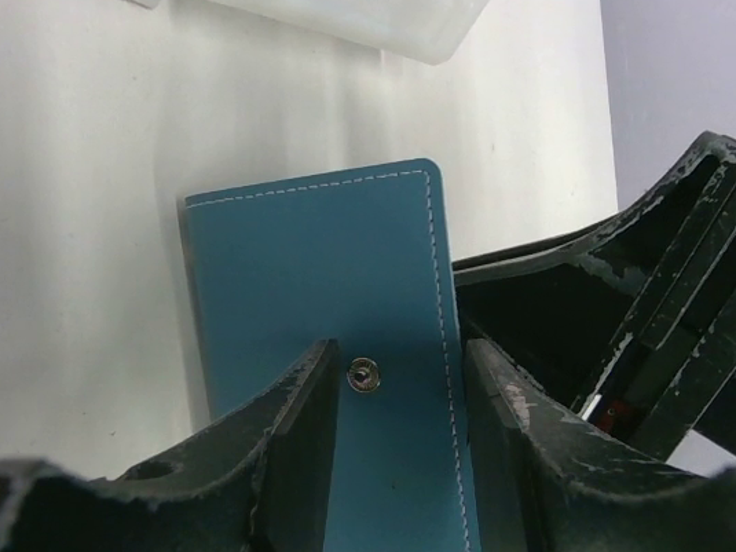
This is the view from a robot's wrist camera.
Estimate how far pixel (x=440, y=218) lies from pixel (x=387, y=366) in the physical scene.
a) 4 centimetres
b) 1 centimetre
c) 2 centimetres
a) 4 centimetres
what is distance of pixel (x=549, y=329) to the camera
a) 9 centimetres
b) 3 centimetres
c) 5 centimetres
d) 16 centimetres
d) 16 centimetres
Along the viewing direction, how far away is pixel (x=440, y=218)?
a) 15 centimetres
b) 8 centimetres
a) 15 centimetres
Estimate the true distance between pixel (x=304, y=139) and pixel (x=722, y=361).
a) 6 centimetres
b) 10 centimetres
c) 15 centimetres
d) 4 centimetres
c) 15 centimetres
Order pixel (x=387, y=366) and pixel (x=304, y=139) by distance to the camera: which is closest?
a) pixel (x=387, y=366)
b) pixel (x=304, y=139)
a) pixel (x=387, y=366)
